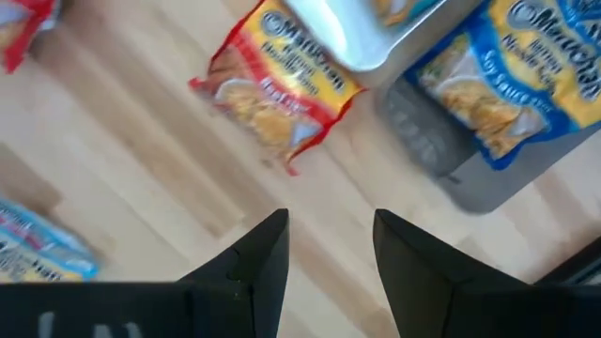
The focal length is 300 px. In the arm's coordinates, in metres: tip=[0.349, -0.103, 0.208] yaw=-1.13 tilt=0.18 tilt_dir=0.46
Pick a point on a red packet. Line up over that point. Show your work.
Red packet: pixel (273, 89)
Spot straight below the gripper: (315, 151)
Offset right in the image ≈ -0.040 m
Offset up in the image ≈ 0.061 m
Image right, in the arm's axes = (cos(yaw), sin(yaw)) = (cos(-1.13), sin(-1.13)) = (0.427, -0.904)
Image up, in the arm's axes = (-sin(yaw), cos(yaw)) = (0.904, 0.427)
Move = offset right * image right + offset up * image up = -0.040 * (0.427, -0.904) + 0.061 * (0.904, 0.427) = (0.038, 0.062) m
Goal = tip + move = (0.349, -0.103) + (0.038, 0.062) = (0.387, -0.041) m
Length of the move = sqrt(0.038^2 + 0.062^2) = 0.073 m
Lined up before the move (within 0.02 m)? 0.073 >= 0.02, so no
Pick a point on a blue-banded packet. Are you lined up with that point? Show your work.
Blue-banded packet: pixel (498, 94)
Spot straight below the gripper: (315, 151)
Offset right in the image ≈ 0.153 m
Offset up in the image ≈ 0.057 m
Image right, in the arm's axes = (cos(yaw), sin(yaw)) = (cos(-1.13), sin(-1.13)) = (0.427, -0.904)
Image up, in the arm's axes = (-sin(yaw), cos(yaw)) = (0.904, 0.427)
Move = offset right * image right + offset up * image up = 0.153 * (0.427, -0.904) + 0.057 * (0.904, 0.427) = (0.117, -0.114) m
Goal = tip + move = (0.349, -0.103) + (0.117, -0.114) = (0.466, -0.217) m
Length of the move = sqrt(0.117^2 + (-0.114)^2) = 0.163 m
Lined up (within 0.02 m)? 0.163 >= 0.02, so no
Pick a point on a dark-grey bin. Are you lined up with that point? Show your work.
Dark-grey bin: pixel (432, 151)
Spot straight below the gripper: (315, 151)
Offset right in the image ≈ 0.123 m
Offset up in the image ≈ 0.001 m
Image right, in the arm's axes = (cos(yaw), sin(yaw)) = (cos(-1.13), sin(-1.13)) = (0.427, -0.904)
Image up, in the arm's axes = (-sin(yaw), cos(yaw)) = (0.904, 0.427)
Move = offset right * image right + offset up * image up = 0.123 * (0.427, -0.904) + 0.001 * (0.904, 0.427) = (0.053, -0.111) m
Goal = tip + move = (0.349, -0.103) + (0.053, -0.111) = (0.402, -0.214) m
Length of the move = sqrt(0.053^2 + (-0.111)^2) = 0.123 m
Lined up (within 0.02 m)? 0.123 >= 0.02, so no
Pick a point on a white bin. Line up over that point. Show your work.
White bin: pixel (366, 29)
Spot straight below the gripper: (315, 151)
Offset right in the image ≈ 0.048 m
Offset up in the image ≈ 0.120 m
Image right, in the arm's axes = (cos(yaw), sin(yaw)) = (cos(-1.13), sin(-1.13)) = (0.427, -0.904)
Image up, in the arm's axes = (-sin(yaw), cos(yaw)) = (0.904, 0.427)
Move = offset right * image right + offset up * image up = 0.048 * (0.427, -0.904) + 0.120 * (0.904, 0.427) = (0.129, 0.008) m
Goal = tip + move = (0.349, -0.103) + (0.129, 0.008) = (0.478, -0.095) m
Length of the move = sqrt(0.129^2 + 0.008^2) = 0.129 m
Lined up before the move (within 0.02 m)? 0.129 >= 0.02, so no
